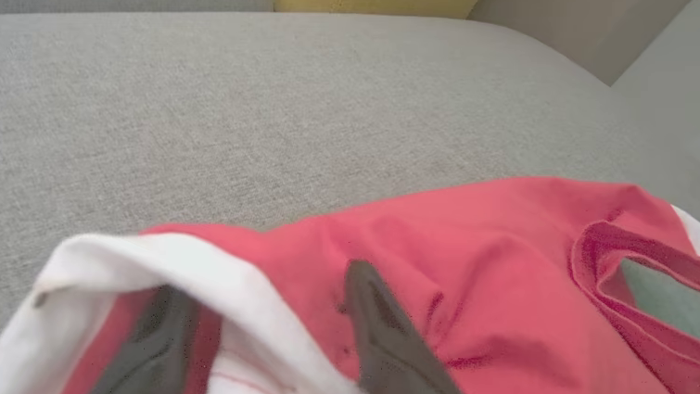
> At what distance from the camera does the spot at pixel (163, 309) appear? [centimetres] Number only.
7.9
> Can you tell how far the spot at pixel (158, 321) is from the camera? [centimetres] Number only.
7.8
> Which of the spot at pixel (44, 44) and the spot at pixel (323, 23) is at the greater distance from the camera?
spot at pixel (323, 23)
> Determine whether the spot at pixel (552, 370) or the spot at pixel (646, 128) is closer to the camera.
spot at pixel (552, 370)
